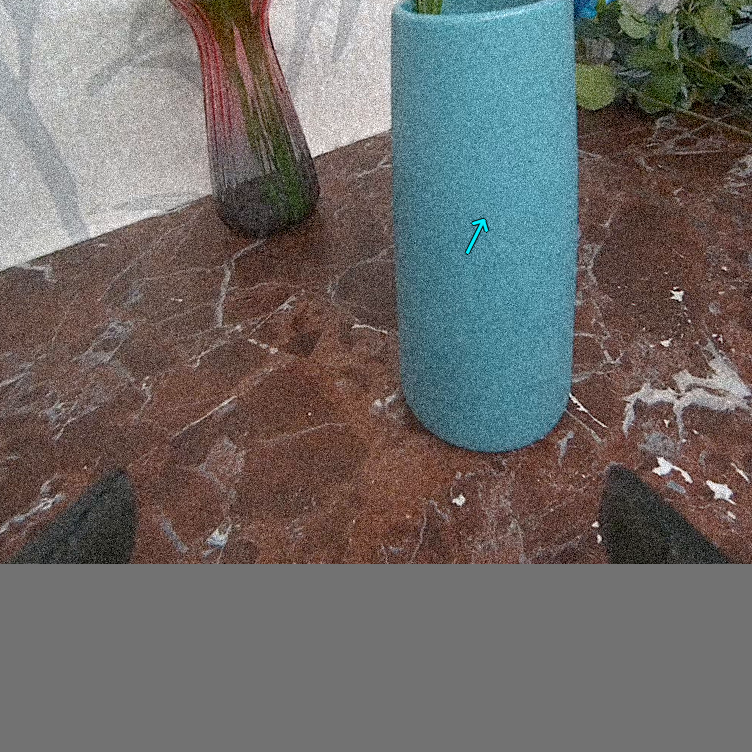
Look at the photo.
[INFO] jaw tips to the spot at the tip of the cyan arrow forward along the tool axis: 0.129 metres
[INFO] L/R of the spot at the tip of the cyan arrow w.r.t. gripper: Right
